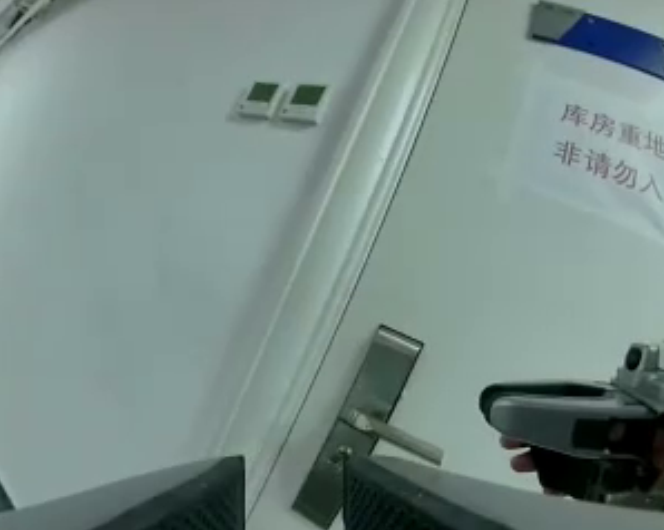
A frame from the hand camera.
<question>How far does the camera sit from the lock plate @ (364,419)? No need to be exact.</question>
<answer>46 cm.</answer>
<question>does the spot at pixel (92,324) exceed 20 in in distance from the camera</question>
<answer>Yep.</answer>
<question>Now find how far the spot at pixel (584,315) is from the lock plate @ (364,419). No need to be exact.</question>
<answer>34 cm.</answer>
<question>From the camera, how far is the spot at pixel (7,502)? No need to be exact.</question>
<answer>70 cm.</answer>
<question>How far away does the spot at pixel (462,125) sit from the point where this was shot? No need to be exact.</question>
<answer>53 cm.</answer>
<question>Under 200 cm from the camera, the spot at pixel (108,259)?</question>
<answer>Yep.</answer>
